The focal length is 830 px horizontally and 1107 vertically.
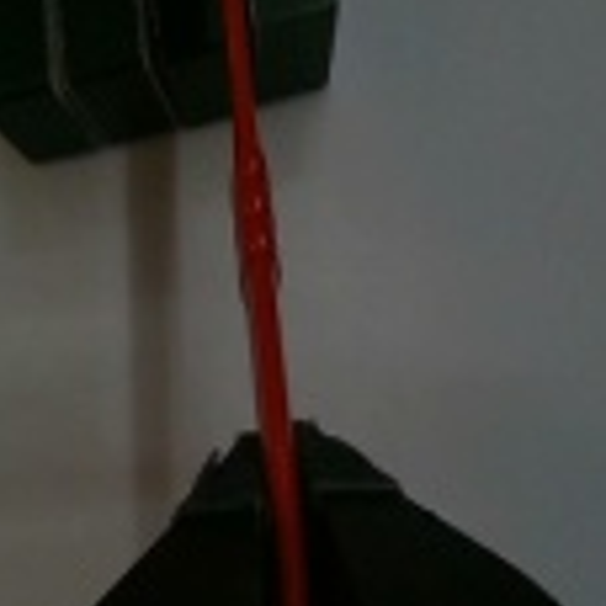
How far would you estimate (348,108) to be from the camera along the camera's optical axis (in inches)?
9.46

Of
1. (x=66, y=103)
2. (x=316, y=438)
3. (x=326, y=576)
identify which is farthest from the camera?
(x=66, y=103)

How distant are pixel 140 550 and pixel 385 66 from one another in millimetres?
123

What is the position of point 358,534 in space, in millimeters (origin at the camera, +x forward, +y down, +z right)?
(103, 22, 7)

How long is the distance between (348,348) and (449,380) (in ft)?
0.09

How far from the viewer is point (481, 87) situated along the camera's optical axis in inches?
9.46

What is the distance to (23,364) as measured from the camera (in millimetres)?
232

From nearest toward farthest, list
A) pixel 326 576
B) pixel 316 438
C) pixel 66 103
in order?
pixel 326 576, pixel 316 438, pixel 66 103

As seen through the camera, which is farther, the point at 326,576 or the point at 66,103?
the point at 66,103

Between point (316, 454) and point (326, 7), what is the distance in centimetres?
10.2

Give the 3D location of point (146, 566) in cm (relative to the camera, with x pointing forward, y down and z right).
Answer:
(9.5, 2.3, -1.8)

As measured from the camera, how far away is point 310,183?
0.779ft

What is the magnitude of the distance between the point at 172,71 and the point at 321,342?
67mm

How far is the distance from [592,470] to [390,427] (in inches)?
2.14

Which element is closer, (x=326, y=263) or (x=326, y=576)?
(x=326, y=576)

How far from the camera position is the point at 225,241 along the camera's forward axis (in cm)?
23.6

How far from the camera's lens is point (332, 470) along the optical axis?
12.0 cm

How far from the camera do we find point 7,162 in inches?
9.46

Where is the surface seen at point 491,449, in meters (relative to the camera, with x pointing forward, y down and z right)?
(0.227, 0.030, 0.051)

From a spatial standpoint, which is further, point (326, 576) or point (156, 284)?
point (156, 284)

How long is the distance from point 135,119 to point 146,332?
0.04 metres

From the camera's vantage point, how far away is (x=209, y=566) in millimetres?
96

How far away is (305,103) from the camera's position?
0.24 m
